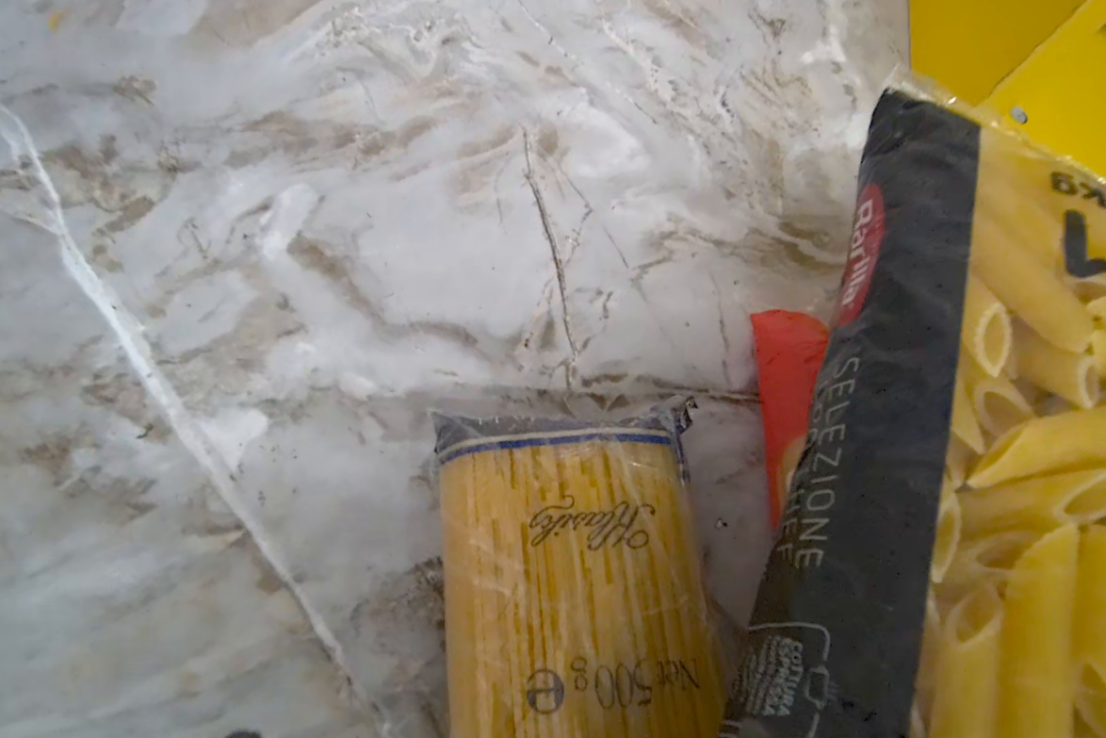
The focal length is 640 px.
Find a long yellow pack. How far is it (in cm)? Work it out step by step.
Pixel: (585, 670)
Endpoints: (449, 681), (719, 671)
Apparent size = sqrt((719 - 449)**2 + (681 - 671)**2) = 270 px
Physical size ~ 6.8 cm
Depth = focal length * physical size / apparent size = 640 * 6.8 / 270 = 16.1 cm
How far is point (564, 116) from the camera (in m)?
0.26
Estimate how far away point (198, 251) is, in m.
0.21
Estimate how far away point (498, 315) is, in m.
0.22
